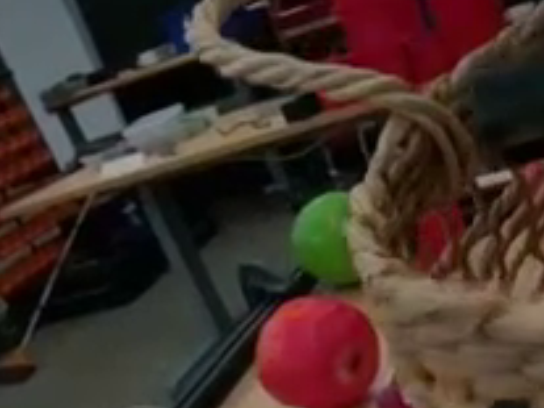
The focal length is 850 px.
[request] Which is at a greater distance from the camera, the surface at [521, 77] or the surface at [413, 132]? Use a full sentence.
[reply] As for the surface at [521, 77] and the surface at [413, 132], the farther away is the surface at [413, 132].
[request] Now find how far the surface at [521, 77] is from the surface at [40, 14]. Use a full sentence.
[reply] From the surface at [40, 14] to the surface at [521, 77] it is 5.47 m.
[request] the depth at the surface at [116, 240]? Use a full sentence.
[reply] The surface at [116, 240] is at a depth of 4.49 m.
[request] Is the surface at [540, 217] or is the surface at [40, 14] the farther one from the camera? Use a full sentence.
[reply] Of the two, the surface at [540, 217] and the surface at [40, 14], the farther is the surface at [40, 14].
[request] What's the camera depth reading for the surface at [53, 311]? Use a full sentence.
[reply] The surface at [53, 311] is at a depth of 4.53 m.
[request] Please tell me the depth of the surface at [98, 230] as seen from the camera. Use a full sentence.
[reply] Measured from the camera, the surface at [98, 230] is 4.55 m away.
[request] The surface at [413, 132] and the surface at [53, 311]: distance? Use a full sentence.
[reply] In the real scene, the surface at [413, 132] and the surface at [53, 311] are separated by 4.45 m, point to point.
